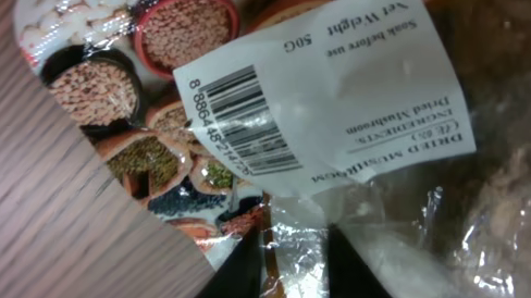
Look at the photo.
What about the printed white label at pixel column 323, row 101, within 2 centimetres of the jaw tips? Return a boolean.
False
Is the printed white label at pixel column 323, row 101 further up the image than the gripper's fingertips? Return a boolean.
True
